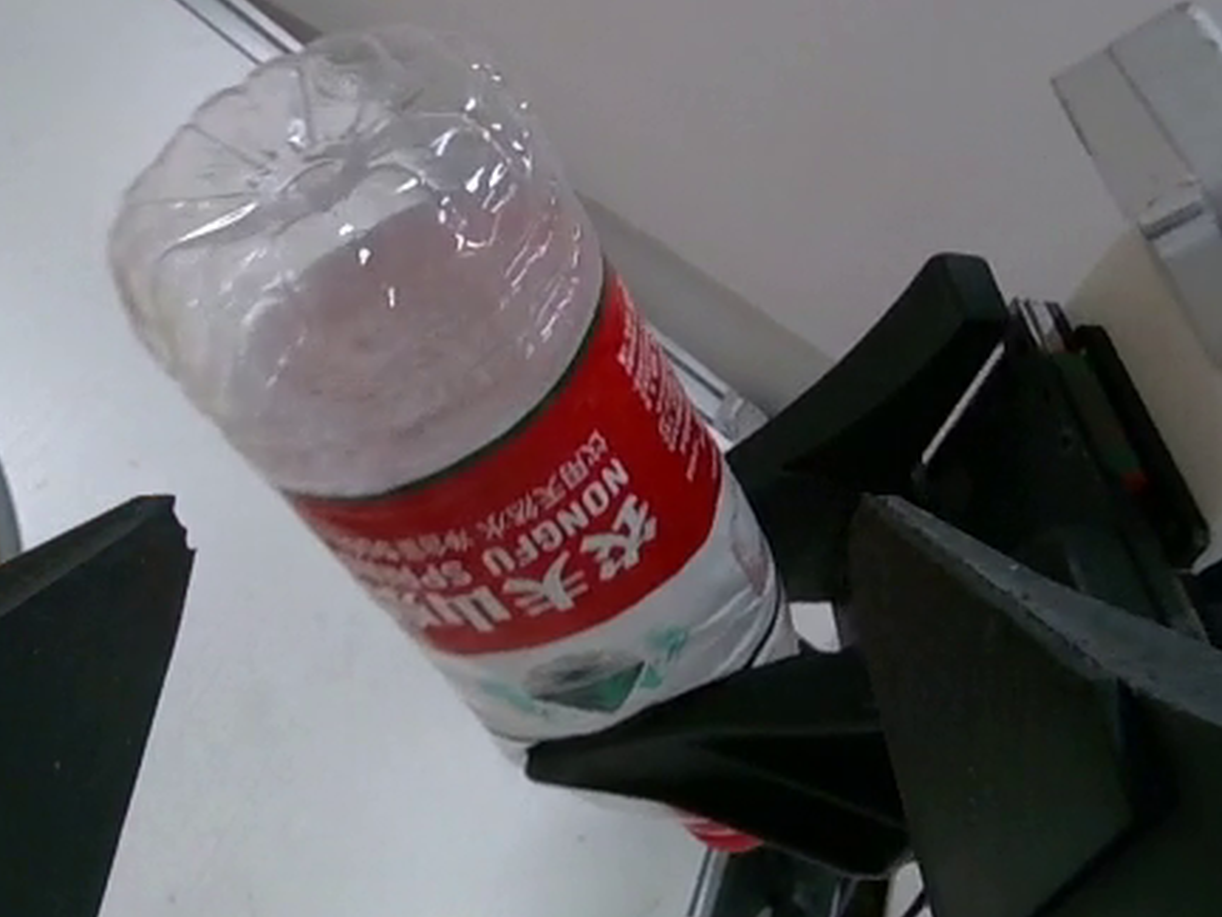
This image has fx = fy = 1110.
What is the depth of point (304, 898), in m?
0.489
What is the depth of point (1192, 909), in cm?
7.1
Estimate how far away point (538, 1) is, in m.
0.720
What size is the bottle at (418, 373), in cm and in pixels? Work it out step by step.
Physical size ≈ 12.5 cm
Edges: (253, 75), (613, 723)
Apparent size = √((613 - 253)² + (723 - 75)²) = 741 px
